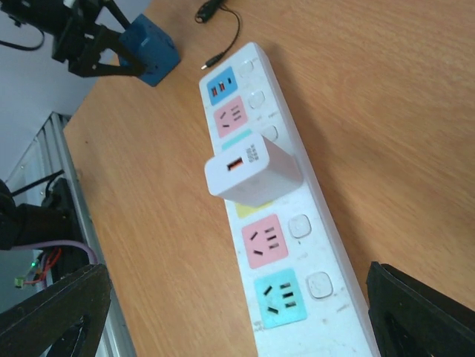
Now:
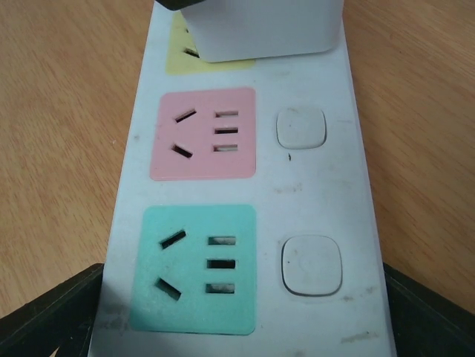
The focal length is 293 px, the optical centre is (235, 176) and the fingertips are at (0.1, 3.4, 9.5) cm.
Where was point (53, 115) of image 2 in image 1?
[192, 195]
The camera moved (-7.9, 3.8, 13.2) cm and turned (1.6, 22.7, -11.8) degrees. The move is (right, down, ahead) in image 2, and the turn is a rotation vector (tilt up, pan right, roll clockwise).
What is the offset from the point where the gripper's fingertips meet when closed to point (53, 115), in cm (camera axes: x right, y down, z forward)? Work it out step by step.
In image 1: (192, 195)
Lens distortion: small
Without the rotation = (192, 195) rotated by (-1.6, -22.7, 11.8) degrees = (55, 183)
Shift in y = 183 - 115 = 68 px
Pixels from centre = 183 - 176 = 7 px
Depth = (focal length × move down - pixels from centre × move ahead) / shift = (293 × 3.8 - 7 × 13.2) / 68 = (1113.4 - 92.4) / 68 = 1021 / 68 = 15.0 cm
Right of the camera = (x - centre x) × depth / focal length = (53 - 235) × 15.0 / 293 = -9.3 cm
Down from the camera = (y - centre y) × depth / focal length = (115 - 176) × 15.0 / 293 = -3.1 cm
From the fingertips = (right, down, depth) - fingertips = (-9.3, -3.1, 15.0) - (0.1, 3.4, 9.5) = (-9.4, -6.5, 5.5) cm
Would the fingertips close on that exact spot? no
